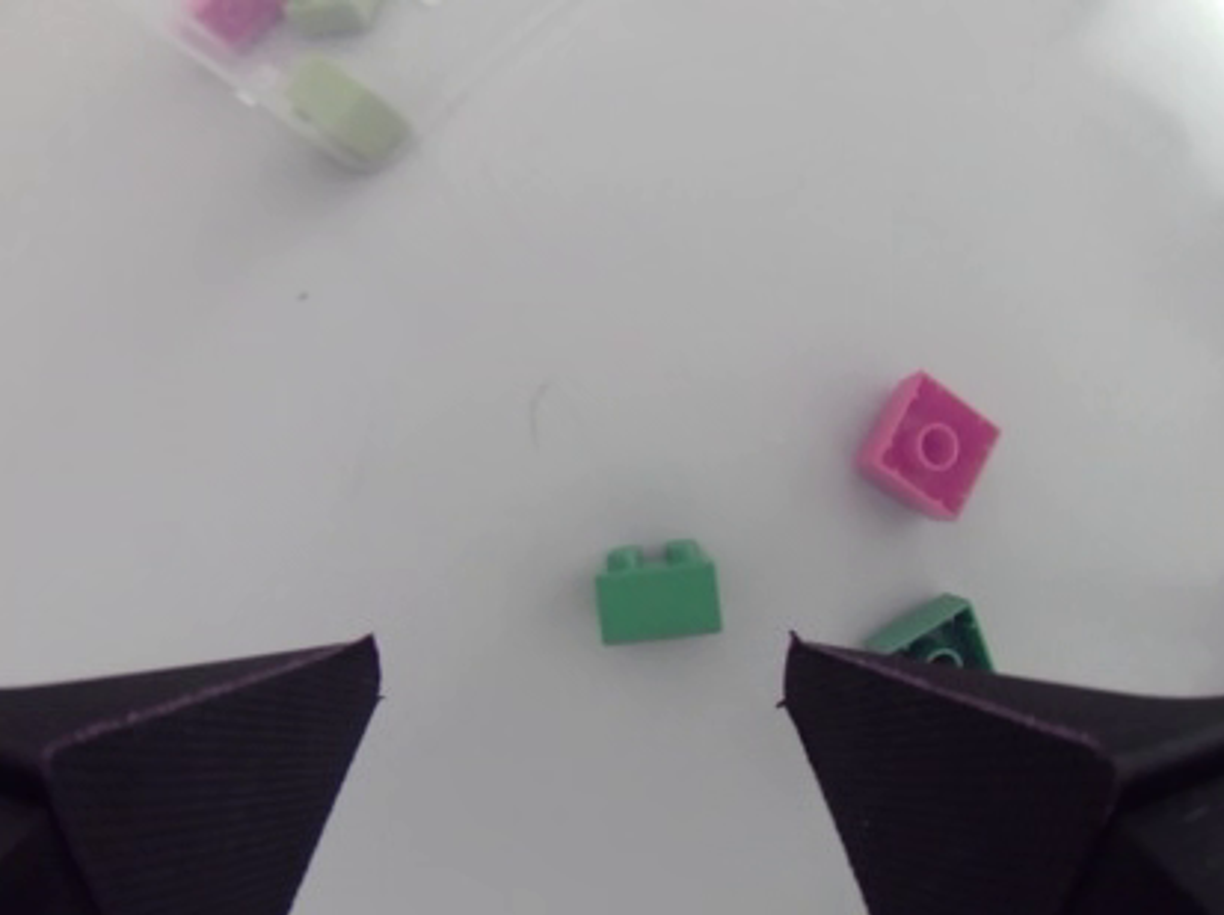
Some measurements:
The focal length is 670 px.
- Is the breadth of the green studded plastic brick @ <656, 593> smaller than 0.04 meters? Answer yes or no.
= yes
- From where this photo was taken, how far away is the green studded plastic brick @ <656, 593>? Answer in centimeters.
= 16.9
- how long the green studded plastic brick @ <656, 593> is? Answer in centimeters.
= 3.1
